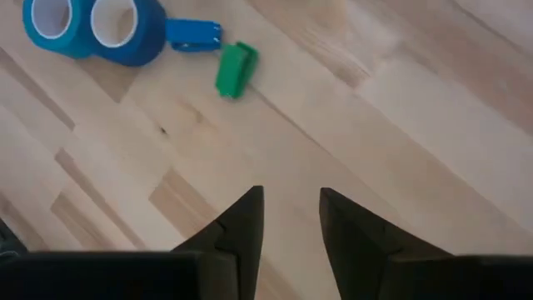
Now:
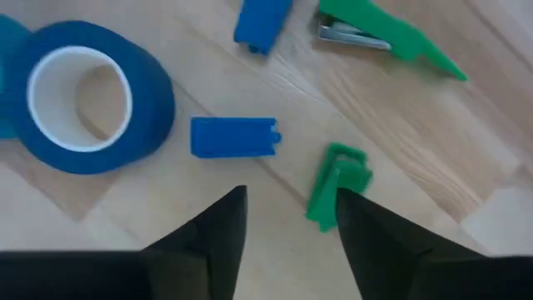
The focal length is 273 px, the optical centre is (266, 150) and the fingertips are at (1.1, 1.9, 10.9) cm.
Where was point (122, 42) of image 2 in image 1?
out of view
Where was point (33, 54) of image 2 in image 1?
out of view
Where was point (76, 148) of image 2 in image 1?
[109, 46]
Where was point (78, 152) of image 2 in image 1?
[109, 47]
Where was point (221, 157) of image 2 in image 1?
[190, 50]
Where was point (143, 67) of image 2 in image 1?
out of view
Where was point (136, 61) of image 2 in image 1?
out of view
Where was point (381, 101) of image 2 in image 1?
[289, 5]
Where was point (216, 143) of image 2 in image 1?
[182, 37]
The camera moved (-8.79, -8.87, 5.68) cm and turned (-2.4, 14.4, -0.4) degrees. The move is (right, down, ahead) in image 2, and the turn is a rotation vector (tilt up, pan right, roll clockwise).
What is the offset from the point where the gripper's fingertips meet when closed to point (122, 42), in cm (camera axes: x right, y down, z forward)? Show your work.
Match in image 1: out of view, so can't triangulate
Depth ≈ 11.0 cm
Right of the camera = (x - centre x) × depth / focal length = (122 - 266) × 11.0 / 273 = -5.8 cm
Down from the camera = (y - centre y) × depth / focal length = (42 - 150) × 11.0 / 273 = -4.4 cm
From the fingertips = (right, down, depth) - fingertips = (-5.8, -4.4, 11.0) - (1.1, 1.9, 10.9) = (-6.9, -6.3, 0.1) cm
If I closed now, would that point be between the fingertips? no
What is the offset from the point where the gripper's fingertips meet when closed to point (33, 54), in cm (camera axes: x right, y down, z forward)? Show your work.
Match in image 1: out of view, so can't triangulate
Depth ≈ 10.9 cm
Right of the camera = (x - centre x) × depth / focal length = (33 - 266) × 10.9 / 273 = -9.3 cm
Down from the camera = (y - centre y) × depth / focal length = (54 - 150) × 10.9 / 273 = -3.8 cm
From the fingertips = (right, down, depth) - fingertips = (-9.3, -3.8, 10.9) - (1.1, 1.9, 10.9) = (-10.4, -5.7, 0.0) cm
If I closed now, would that point be between the fingertips? no
